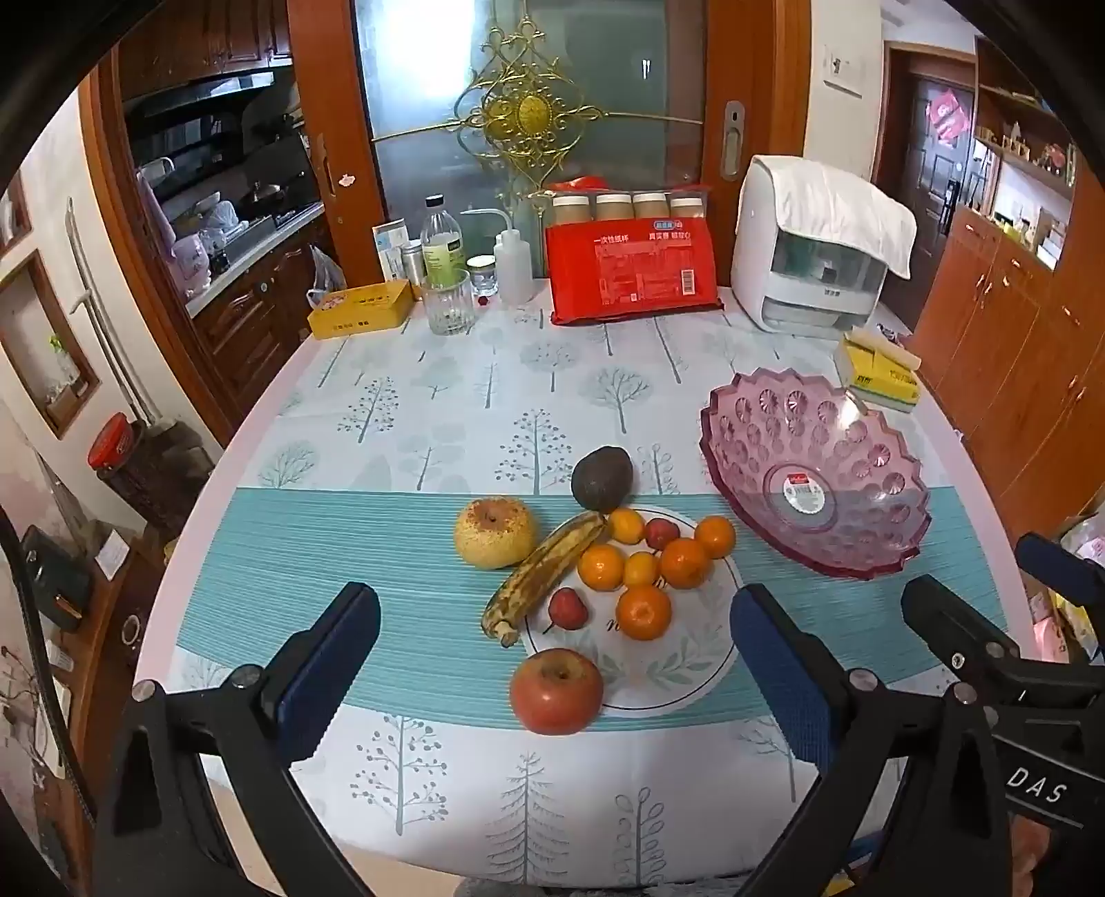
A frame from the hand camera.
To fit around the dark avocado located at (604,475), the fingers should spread six centimetres.
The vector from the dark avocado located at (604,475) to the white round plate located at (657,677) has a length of eighteen centimetres.
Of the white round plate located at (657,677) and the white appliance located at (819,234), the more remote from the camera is the white appliance.
